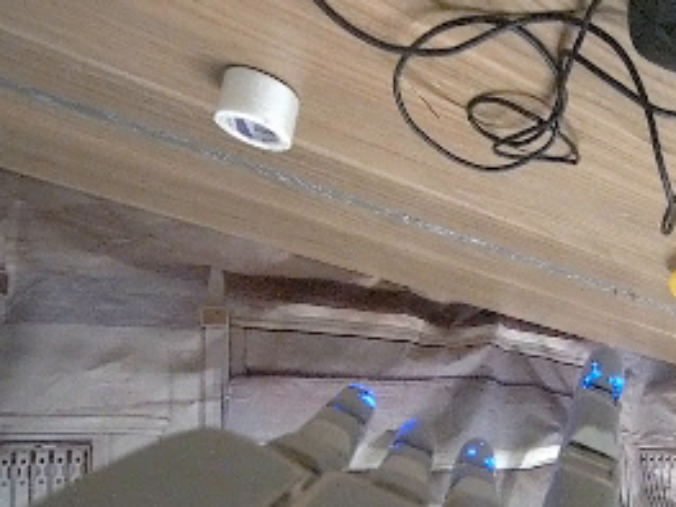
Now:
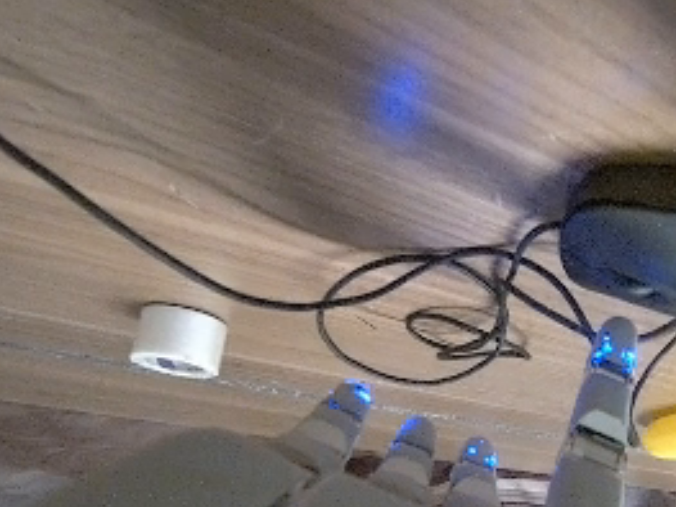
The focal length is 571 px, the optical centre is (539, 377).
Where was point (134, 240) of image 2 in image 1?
out of view
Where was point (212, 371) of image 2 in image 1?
[285, 143]
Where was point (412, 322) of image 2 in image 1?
[473, 109]
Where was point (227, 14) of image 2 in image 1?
out of view
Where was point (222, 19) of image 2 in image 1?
out of view
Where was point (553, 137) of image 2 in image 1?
out of view
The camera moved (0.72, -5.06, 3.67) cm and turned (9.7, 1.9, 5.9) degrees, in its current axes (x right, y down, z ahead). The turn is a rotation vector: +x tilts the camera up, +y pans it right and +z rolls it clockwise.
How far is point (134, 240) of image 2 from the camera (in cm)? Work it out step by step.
In image 1: out of view, so can't triangulate
Estimated depth ≈ 15.7 cm
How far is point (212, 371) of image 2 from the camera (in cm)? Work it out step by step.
In image 1: (285, 143)
Lens distortion: small, but non-square pixels can throw off triangulation
Estimated depth ≈ 30.6 cm
